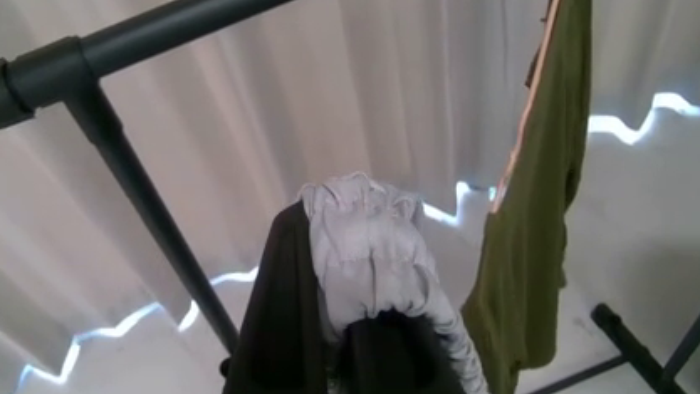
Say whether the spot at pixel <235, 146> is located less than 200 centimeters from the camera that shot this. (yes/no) Yes.
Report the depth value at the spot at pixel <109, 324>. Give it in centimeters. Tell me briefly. The camera is 146 centimeters from the spot at pixel <109, 324>.
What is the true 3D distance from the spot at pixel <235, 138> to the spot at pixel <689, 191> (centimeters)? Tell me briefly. Estimated: 119 centimeters.
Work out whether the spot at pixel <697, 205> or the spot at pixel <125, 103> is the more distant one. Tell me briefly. The more distant is the spot at pixel <697, 205>.
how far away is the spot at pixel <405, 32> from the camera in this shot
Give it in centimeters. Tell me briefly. Its depth is about 123 centimeters.
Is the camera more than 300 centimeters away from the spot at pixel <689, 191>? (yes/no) No.
